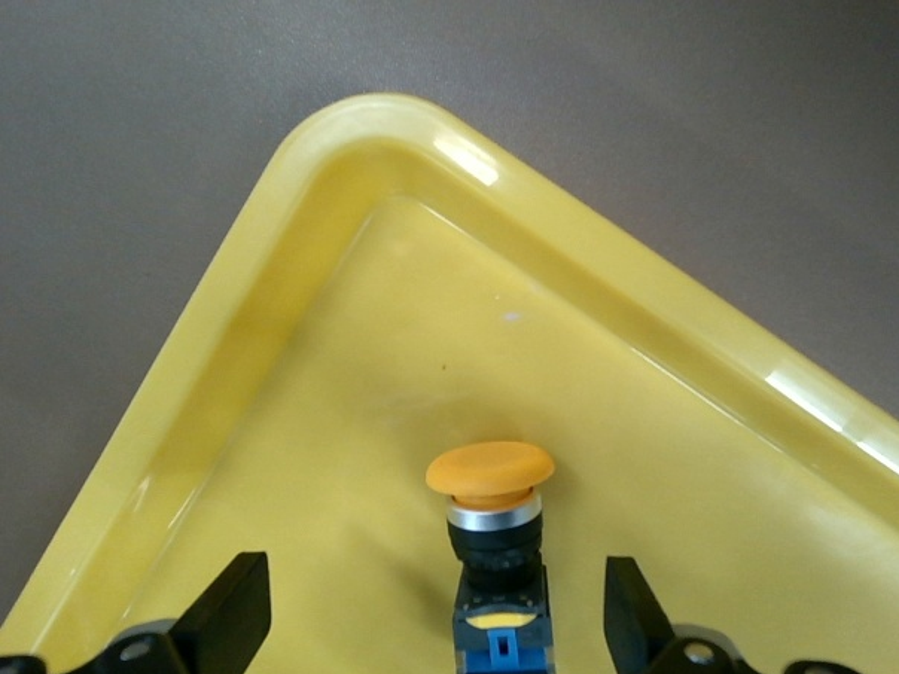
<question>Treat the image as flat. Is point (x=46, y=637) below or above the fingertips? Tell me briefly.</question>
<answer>In the image, point (x=46, y=637) is below the fingertips.</answer>
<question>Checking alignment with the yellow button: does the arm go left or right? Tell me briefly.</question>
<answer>My answer: right.</answer>
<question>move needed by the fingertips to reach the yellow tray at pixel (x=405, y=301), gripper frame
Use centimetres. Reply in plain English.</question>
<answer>1 centimetre to the left, 8 centimetres up and 4 centimetres forward, relative to the hand.</answer>
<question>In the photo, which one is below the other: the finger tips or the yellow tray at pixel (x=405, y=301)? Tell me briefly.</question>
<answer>In the photo, the finger tips are below the yellow tray at pixel (x=405, y=301).</answer>
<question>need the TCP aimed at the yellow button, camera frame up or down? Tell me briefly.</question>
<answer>Looks like up.</answer>
